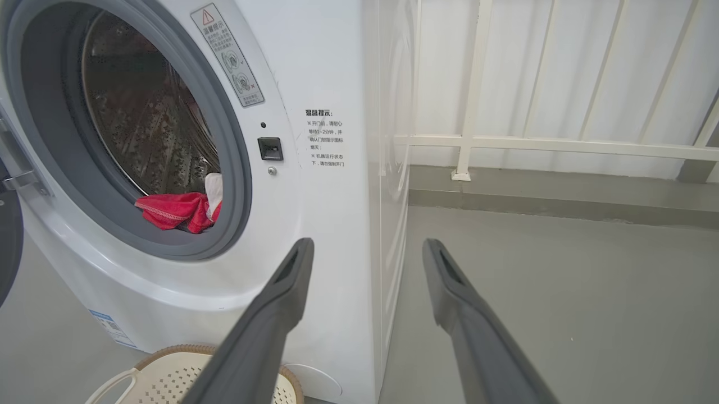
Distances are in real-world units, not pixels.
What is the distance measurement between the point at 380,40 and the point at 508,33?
1054 millimetres

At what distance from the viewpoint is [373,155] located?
0.245 meters

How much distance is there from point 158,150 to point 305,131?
22.09 inches

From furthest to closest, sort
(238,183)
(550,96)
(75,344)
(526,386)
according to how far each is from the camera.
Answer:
(550,96) → (75,344) → (238,183) → (526,386)

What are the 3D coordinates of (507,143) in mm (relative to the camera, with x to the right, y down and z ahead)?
(579, -317, 1061)

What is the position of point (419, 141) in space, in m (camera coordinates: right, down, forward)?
(0.250, -0.347, 1.138)

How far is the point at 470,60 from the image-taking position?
1.020 m

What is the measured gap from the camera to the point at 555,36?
0.919m

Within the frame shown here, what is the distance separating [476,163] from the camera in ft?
4.113

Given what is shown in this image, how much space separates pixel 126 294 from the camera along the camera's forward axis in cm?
45.3

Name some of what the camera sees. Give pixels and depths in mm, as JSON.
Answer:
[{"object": "white railing", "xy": [505, 143], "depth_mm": 1064}]

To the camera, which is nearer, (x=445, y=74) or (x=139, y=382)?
(x=139, y=382)

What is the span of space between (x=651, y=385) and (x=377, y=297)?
0.593m

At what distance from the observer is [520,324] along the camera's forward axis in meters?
0.630

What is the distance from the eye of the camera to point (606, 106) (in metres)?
0.963

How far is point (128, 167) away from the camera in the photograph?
1.527ft

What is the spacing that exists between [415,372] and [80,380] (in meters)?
0.710

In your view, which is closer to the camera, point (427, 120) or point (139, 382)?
point (139, 382)
